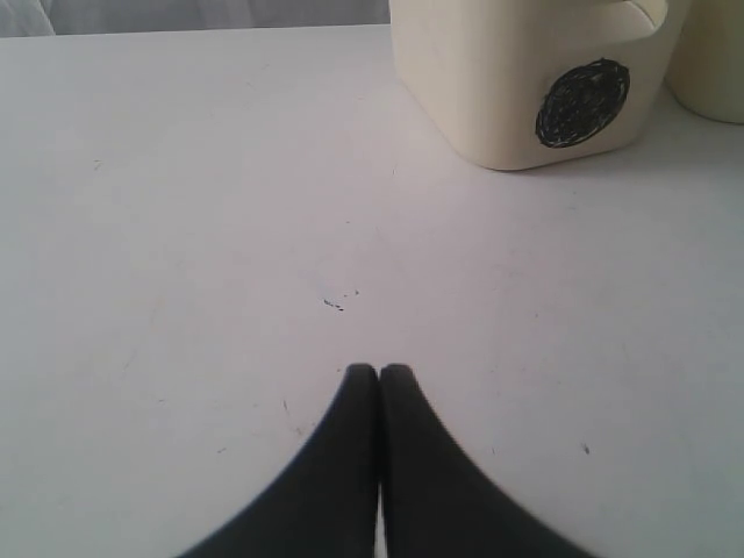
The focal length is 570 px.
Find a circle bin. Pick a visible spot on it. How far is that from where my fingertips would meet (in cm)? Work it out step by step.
Where the fingertips would meet: at (377, 405), depth ~ 12.0 cm
Circle bin: at (535, 81), depth ~ 36.7 cm
Ahead = object depth - fingertip depth = 36.7 - 12.0 = 24.7 cm
Right of the fingertips ~ 10.4 cm
Down from the fingertips ~ -14.1 cm
Total distance = sqrt(ahead**2 + right**2 + down**2) = sqrt(24.7**2 + 10.4**2 + (-14.1)**2) = 30.3 cm
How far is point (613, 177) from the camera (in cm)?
42.0
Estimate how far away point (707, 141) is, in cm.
45.5
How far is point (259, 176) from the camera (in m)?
0.444
